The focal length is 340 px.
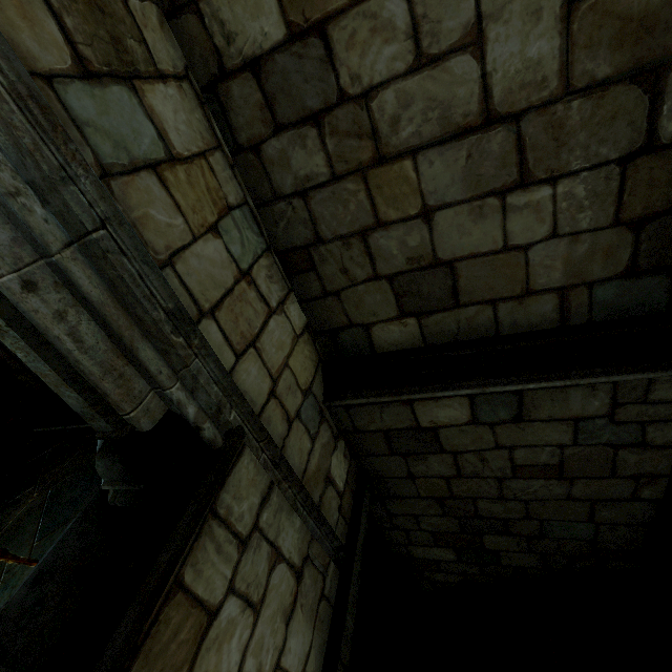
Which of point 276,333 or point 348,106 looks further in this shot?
point 276,333

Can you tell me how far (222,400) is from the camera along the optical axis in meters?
1.80

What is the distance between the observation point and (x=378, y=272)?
98.5 inches

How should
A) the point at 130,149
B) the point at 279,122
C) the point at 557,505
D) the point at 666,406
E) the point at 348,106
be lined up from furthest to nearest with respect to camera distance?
the point at 557,505, the point at 666,406, the point at 279,122, the point at 348,106, the point at 130,149

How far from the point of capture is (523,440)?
8.94ft

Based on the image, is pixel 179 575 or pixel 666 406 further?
pixel 666 406

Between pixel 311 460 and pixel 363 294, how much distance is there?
4.44ft

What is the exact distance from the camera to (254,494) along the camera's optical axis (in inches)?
76.3

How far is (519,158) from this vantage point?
1907mm

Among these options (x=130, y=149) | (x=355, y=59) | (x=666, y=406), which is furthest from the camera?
(x=666, y=406)

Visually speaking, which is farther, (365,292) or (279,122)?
(365,292)

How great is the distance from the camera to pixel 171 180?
173 centimetres

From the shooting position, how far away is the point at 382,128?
1.96 meters

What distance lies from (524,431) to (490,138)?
2110 mm

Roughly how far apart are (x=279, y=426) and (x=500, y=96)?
231cm

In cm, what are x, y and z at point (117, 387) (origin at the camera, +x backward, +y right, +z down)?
(-147, -96, 23)

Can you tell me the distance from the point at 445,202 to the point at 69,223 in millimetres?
1947

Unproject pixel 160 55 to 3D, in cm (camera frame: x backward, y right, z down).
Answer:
(-179, -94, -150)

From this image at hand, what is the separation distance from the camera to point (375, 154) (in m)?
2.05

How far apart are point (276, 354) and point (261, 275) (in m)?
0.57

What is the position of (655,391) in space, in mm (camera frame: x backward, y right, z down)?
(-2191, 2085, 360)

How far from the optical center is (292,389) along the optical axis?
2521 millimetres

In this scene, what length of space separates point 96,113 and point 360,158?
1350 millimetres
